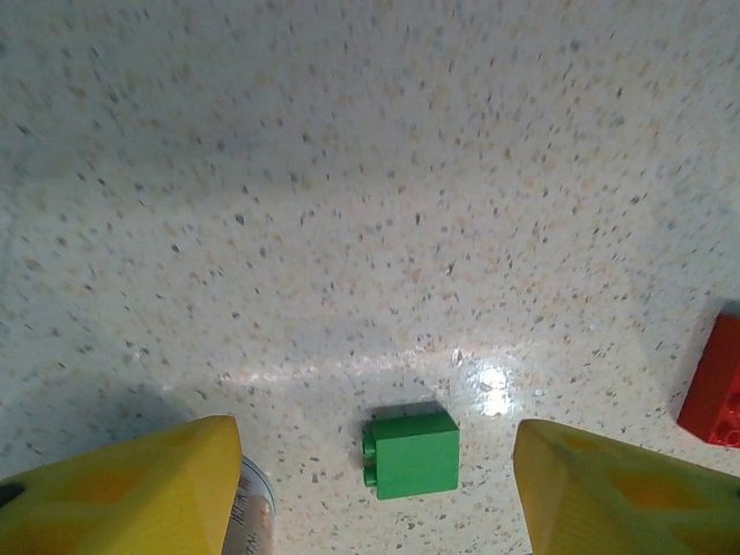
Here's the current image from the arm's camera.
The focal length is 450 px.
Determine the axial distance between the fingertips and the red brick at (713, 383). 11.2 cm
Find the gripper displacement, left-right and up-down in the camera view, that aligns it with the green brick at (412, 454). right by 1.6 cm, down by 8.9 cm
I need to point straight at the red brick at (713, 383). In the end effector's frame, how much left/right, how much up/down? right by 17.1 cm, down by 7.7 cm
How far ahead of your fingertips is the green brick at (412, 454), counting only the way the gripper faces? 7.5 cm
